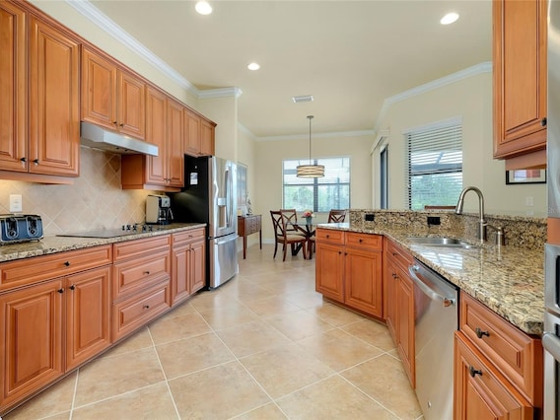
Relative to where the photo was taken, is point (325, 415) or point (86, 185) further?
point (86, 185)

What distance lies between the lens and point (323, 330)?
8.41 ft

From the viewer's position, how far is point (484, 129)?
3780 mm

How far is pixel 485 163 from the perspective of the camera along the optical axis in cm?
385

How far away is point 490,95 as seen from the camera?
3.80 metres

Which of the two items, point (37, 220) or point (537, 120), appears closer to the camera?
point (537, 120)

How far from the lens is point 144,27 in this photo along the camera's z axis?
274 centimetres

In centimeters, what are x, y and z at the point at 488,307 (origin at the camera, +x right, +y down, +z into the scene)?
(65, 30, 91)

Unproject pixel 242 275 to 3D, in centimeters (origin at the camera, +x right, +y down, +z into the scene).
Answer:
(-60, 102, 437)

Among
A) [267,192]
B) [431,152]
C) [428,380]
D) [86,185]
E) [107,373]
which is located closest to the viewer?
[428,380]

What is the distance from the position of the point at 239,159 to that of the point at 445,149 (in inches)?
159

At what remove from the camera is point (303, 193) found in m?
7.62

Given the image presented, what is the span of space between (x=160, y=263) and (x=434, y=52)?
12.8 ft

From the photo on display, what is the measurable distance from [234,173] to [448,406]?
3.42m

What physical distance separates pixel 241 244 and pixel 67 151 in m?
4.82

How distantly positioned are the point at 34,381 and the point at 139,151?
185cm

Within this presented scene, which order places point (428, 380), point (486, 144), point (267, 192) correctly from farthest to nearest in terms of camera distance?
point (267, 192)
point (486, 144)
point (428, 380)

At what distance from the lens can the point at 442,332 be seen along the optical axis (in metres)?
1.26

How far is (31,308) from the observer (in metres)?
1.48

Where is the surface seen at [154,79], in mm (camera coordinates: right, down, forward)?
(-1565, -1620, 3415)

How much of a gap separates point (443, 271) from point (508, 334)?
1.40 ft

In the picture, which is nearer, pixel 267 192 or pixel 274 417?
pixel 274 417

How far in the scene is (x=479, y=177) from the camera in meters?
3.89
